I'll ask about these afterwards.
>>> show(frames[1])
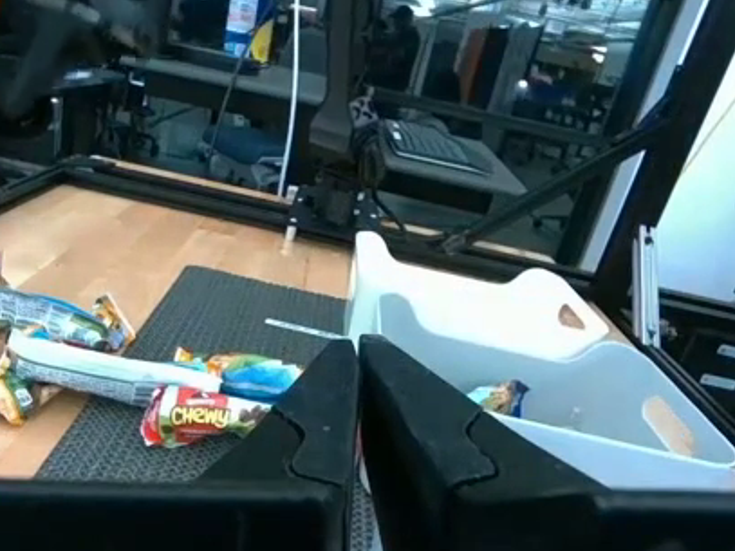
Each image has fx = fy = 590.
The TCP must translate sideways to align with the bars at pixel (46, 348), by 16.5 centimeters left.
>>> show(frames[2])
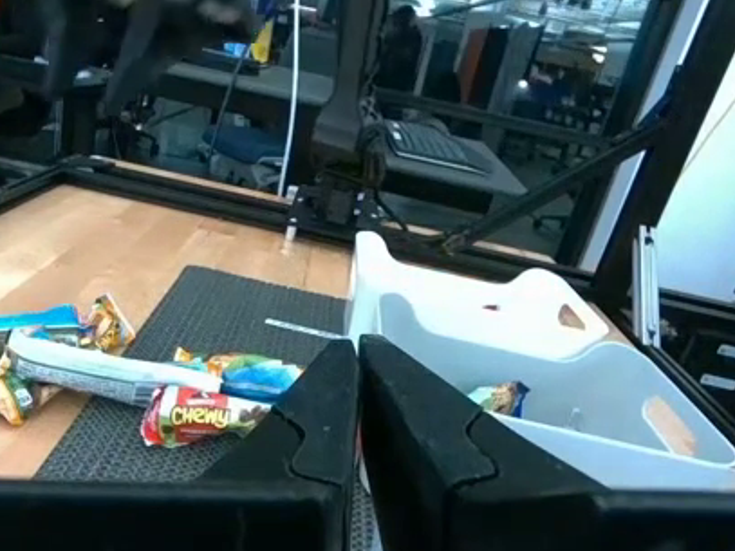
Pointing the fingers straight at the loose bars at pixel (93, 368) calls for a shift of 13.4 centimeters left and 13.7 centimeters down.
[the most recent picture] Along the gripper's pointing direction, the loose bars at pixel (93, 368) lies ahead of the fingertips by 23.0 centimeters.
